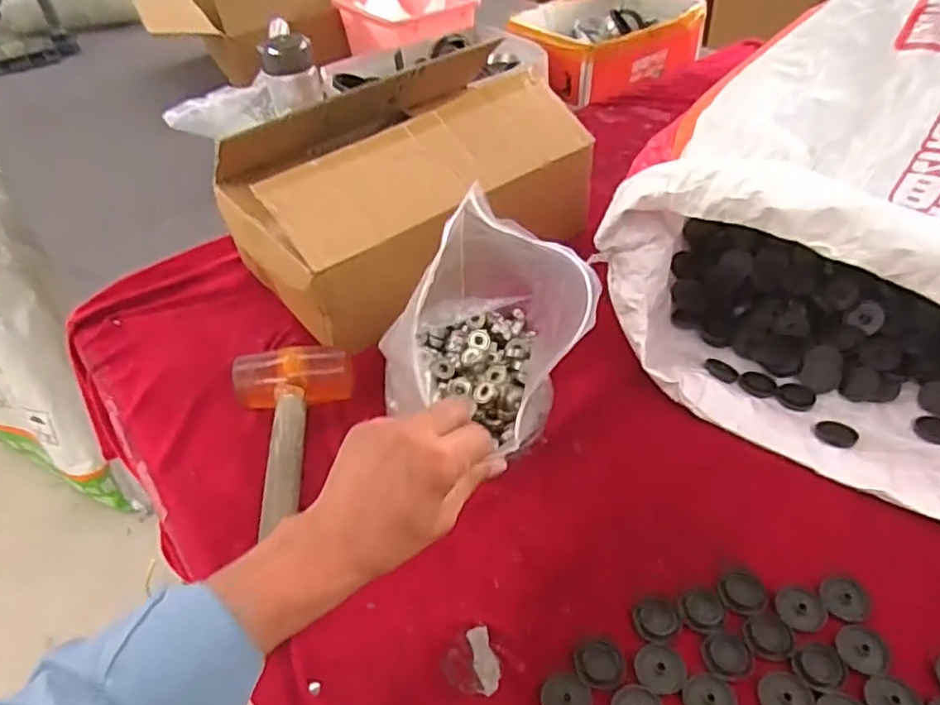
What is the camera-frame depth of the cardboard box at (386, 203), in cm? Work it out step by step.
Edges: (246, 267), (568, 108)
Actual size across the view ~ 40.1 cm
Size in pixels = sqrt((568 - 246)**2 + (267 - 108)**2) = 359 px
Focal length ~ 640 px
Depth = focal length * actual size / size in pixels = 640 * 40.1 / 359 = 71.5 cm
